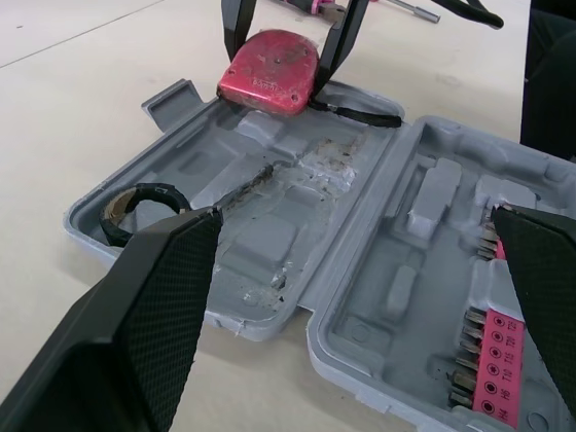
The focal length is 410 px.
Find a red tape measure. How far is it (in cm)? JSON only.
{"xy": [270, 72], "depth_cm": 26.4}
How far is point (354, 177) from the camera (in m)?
0.246
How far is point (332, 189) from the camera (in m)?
0.242
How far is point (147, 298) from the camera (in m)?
0.063
